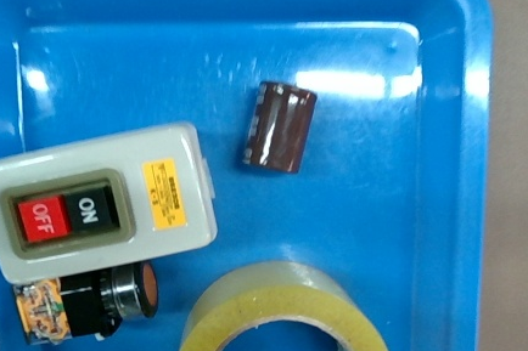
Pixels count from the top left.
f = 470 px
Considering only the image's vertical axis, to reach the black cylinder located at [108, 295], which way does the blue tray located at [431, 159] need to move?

Down.

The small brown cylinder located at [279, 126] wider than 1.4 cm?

Yes.

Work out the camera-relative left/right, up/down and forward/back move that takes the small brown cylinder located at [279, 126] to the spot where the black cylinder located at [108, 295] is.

Left 8.5 cm; down 8.4 cm; forward 0.3 cm.

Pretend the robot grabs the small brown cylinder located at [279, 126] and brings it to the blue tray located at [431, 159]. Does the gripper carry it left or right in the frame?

Right.

